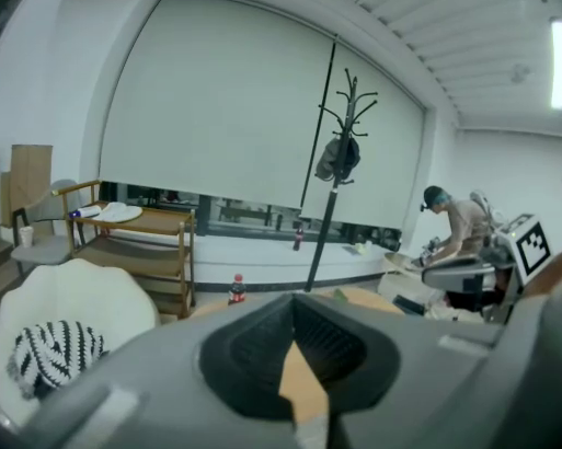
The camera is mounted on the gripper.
(1) Please report the distance between the lens and the tan tabletop at 367,298. Roughly is fine. Don't guess: give skip if it isn't shown.
Solution: The tan tabletop at 367,298 sits about 0.8 m away.
